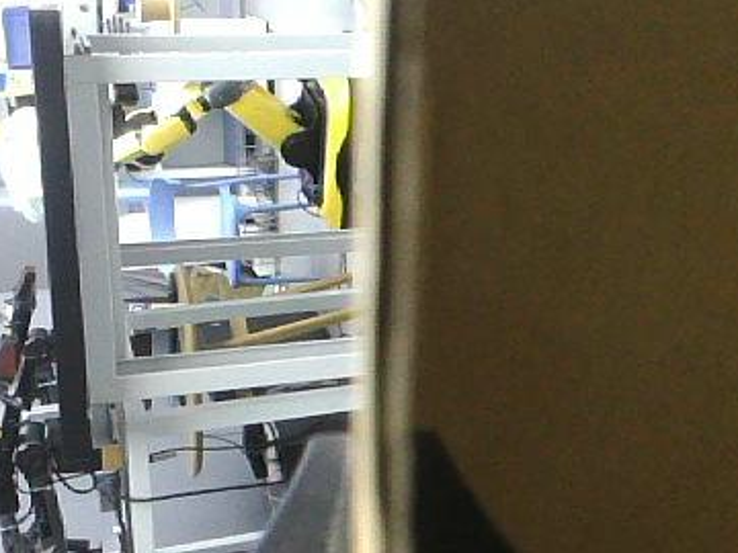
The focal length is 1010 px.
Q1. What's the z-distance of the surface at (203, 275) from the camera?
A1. 3160 millimetres

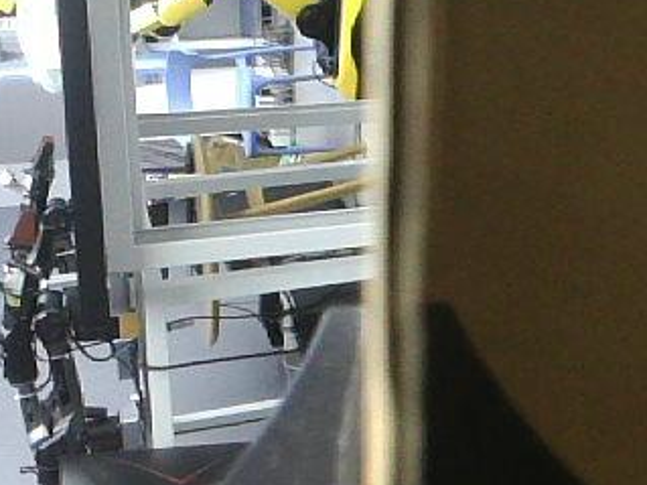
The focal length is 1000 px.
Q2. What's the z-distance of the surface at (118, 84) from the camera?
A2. 1602 millimetres

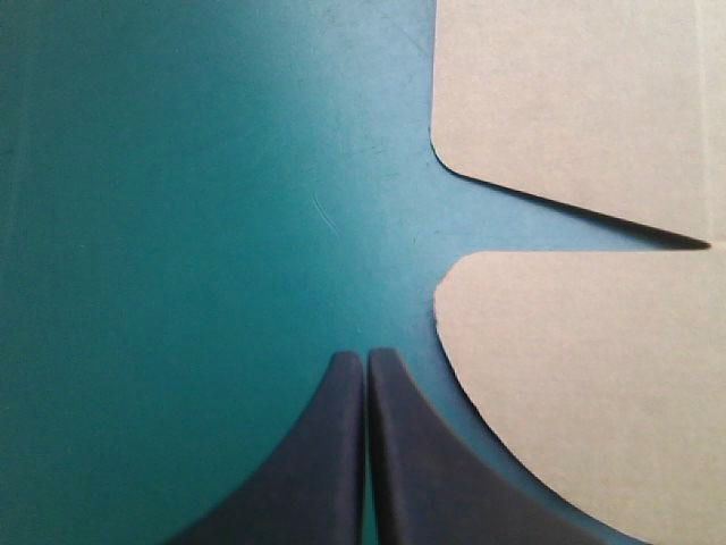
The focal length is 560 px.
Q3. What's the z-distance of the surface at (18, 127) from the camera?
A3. 252 millimetres

